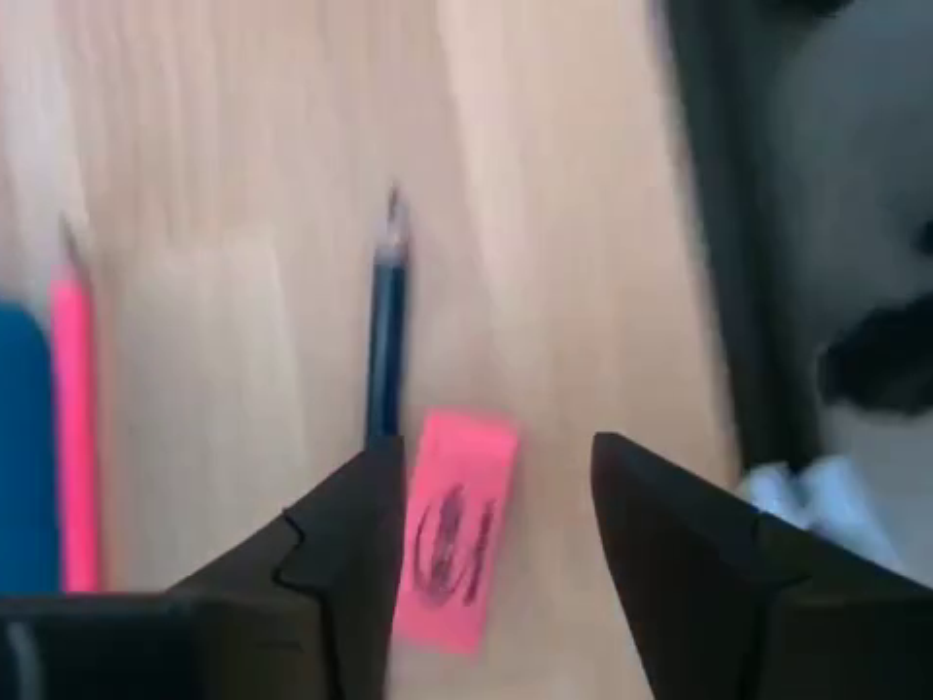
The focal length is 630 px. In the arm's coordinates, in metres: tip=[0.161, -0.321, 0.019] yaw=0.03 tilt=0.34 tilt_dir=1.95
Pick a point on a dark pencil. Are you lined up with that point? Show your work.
Dark pencil: at (383, 333)
Spot straight below the gripper: (506, 439)
Error right in the image ~ -0.027 m
Error up in the image ~ 0.024 m
Image right, in the arm's axes = (cos(yaw), sin(yaw)) = (cos(0.03), sin(0.03)) = (1.000, 0.030)
Image up, in the arm's axes = (-sin(yaw), cos(yaw)) = (-0.030, 1.000)
Move = error right * image right + error up * image up = -0.027 * (1.000, 0.030) + 0.024 * (-0.030, 1.000) = (-0.028, 0.023) m
Target = tip + move = (0.161, -0.321) + (-0.028, 0.023) = (0.133, -0.298) m
Distance to move = sqrt((-0.028)**2 + 0.023**2) = 0.036 m
Lined up (within 0.02 m)? 0.036 >= 0.02, so no
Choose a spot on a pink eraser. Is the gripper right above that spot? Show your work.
Pink eraser: at (455, 529)
Spot straight below the gripper: (506, 439)
Error right in the image ~ -0.011 m
Error up in the image ~ -0.021 m
Image right, in the arm's axes = (cos(yaw), sin(yaw)) = (cos(0.03), sin(0.03)) = (1.000, 0.030)
Image up, in the arm's axes = (-sin(yaw), cos(yaw)) = (-0.030, 1.000)
Move = error right * image right + error up * image up = -0.011 * (1.000, 0.030) + (-0.021) * (-0.030, 1.000) = (-0.010, -0.021) m
Target = tip + move = (0.161, -0.321) + (-0.010, -0.021) = (0.151, -0.342) m
Distance to move = sqrt((-0.010)**2 + (-0.021)**2) = 0.023 m
Lined up (within 0.02 m)? 0.023 >= 0.02, so no
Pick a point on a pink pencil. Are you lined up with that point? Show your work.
Pink pencil: at (70, 448)
Spot straight below the gripper: (506, 439)
Error right in the image ~ -0.105 m
Error up in the image ~ -0.004 m
Image right, in the arm's axes = (cos(yaw), sin(yaw)) = (cos(0.03), sin(0.03)) = (1.000, 0.030)
Image up, in the arm's axes = (-sin(yaw), cos(yaw)) = (-0.030, 1.000)
Move = error right * image right + error up * image up = -0.105 * (1.000, 0.030) + (-0.004) * (-0.030, 1.000) = (-0.105, -0.007) m
Target = tip + move = (0.161, -0.321) + (-0.105, -0.007) = (0.056, -0.328) m
Distance to move = sqrt((-0.105)**2 + (-0.007)**2) = 0.105 m
Lined up (within 0.02 m)? 0.105 >= 0.02, so no
